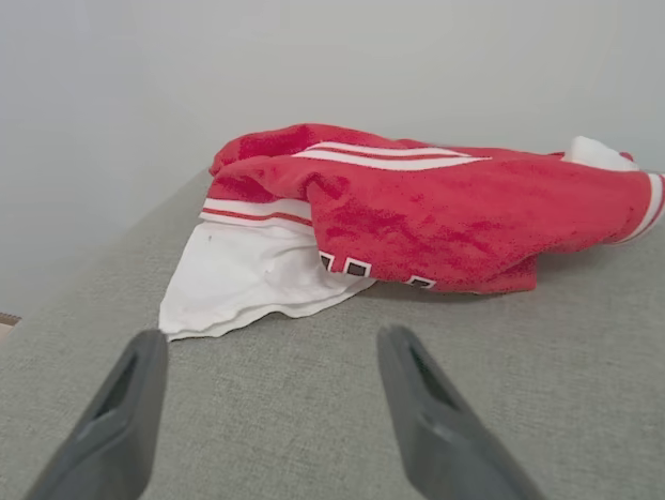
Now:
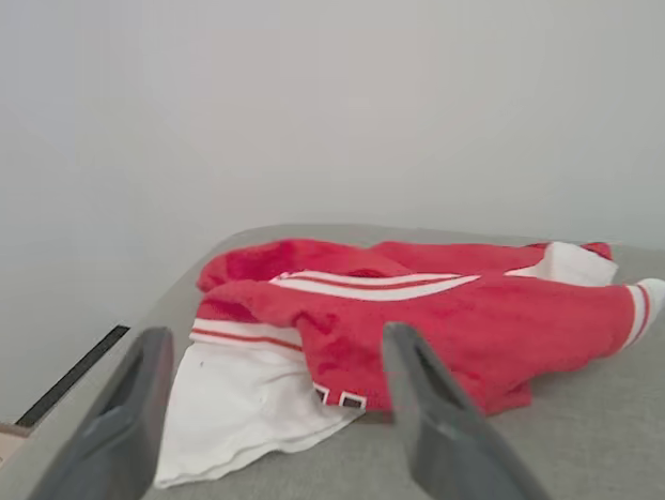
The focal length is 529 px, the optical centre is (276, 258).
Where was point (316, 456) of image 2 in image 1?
[318, 322]
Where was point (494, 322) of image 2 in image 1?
[507, 196]
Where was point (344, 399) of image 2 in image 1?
[349, 265]
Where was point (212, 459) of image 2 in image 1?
[214, 317]
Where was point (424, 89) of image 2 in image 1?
out of view
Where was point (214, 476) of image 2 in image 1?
[216, 334]
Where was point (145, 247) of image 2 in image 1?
[157, 153]
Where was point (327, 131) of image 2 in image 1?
[350, 34]
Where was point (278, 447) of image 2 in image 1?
[281, 309]
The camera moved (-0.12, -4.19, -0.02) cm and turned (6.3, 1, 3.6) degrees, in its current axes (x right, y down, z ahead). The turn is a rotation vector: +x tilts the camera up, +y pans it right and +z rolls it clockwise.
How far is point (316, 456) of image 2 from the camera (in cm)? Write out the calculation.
Same point in image 1: (318, 322)
Lens distortion: small
Corrected for the turn = (318, 322) rotated by (-6.3, -1, -3.6) degrees = (315, 379)
Disparity in y = 379 - 456 = -77 px
Pixels from centre = 379 - 258 = 121 px
Depth = (focal length · move down - pixels from centre · move ahead) / disparity = (529 · (-4.19) - 121 · (-0.02)) / (-77) = (-2216.51 - (-2.42)) / (-77) = -2214.09 / (-77) = 28.8 cm
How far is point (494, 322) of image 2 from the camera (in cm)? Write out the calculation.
Same point in image 1: (507, 196)
Lens distortion: small
Corrected for the turn = (507, 196) rotated by (-6.3, -1, -3.6) degrees = (492, 241)
Disparity in y = 241 - 322 = -81 px
Pixels from centre = 241 - 258 = -17 px
Depth = (focal length · move down - pixels from centre · move ahead) / disparity = (529 · (-4.19) - (-17) · (-0.02)) / (-81) = (-2216.51 - 0.34) / (-81) = -2216.85 / (-81) = 27.4 cm
